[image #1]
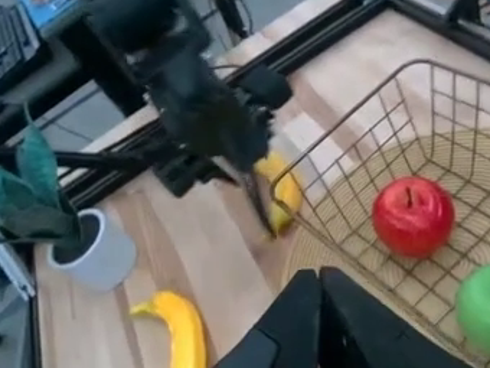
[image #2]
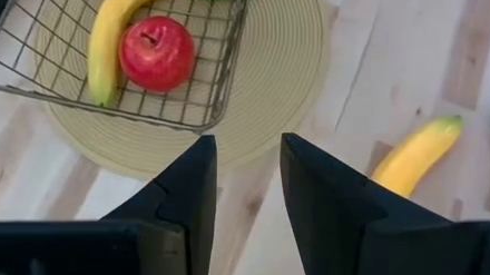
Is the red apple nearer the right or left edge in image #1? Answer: Right
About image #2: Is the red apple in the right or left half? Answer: Left
